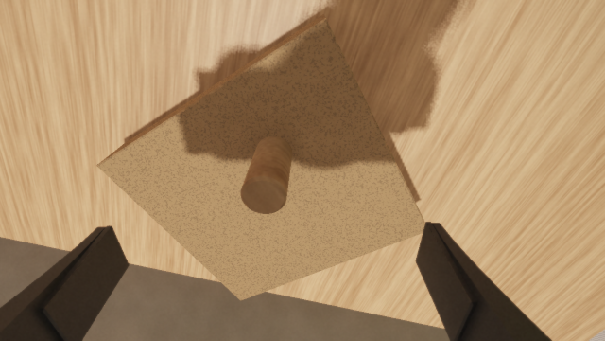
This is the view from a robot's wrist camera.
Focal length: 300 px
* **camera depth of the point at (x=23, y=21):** 149mm
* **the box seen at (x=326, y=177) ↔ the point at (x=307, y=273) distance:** 76mm
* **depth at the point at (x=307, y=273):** 197mm
